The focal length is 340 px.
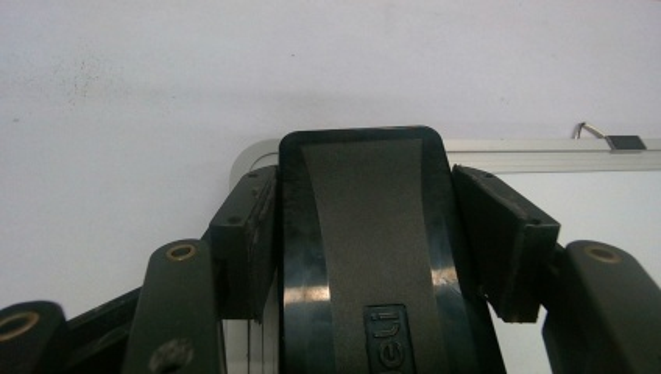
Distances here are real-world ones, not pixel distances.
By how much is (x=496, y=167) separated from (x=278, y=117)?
10.0cm

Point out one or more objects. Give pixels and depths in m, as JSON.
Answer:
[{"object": "black eraser", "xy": [362, 179], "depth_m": 0.090}]

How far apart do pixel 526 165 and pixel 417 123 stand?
0.053 metres

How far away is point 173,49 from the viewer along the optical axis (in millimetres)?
170

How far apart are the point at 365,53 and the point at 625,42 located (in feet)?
0.611

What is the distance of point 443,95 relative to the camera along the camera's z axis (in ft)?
0.592

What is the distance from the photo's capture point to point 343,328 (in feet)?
0.233

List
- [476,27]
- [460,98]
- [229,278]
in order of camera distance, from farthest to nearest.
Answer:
[476,27]
[460,98]
[229,278]

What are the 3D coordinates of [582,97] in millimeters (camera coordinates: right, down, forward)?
(146, -52, 195)

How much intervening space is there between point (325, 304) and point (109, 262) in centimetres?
8.9

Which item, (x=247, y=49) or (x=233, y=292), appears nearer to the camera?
(x=233, y=292)

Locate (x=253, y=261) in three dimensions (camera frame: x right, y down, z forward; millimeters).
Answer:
(-17, 16, 72)

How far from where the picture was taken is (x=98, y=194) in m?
0.130

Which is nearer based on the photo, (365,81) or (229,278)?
(229,278)

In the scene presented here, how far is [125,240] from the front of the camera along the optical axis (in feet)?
0.403

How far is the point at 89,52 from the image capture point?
0.162 m

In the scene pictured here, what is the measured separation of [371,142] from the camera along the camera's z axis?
97 millimetres

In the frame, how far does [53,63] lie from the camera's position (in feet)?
0.511
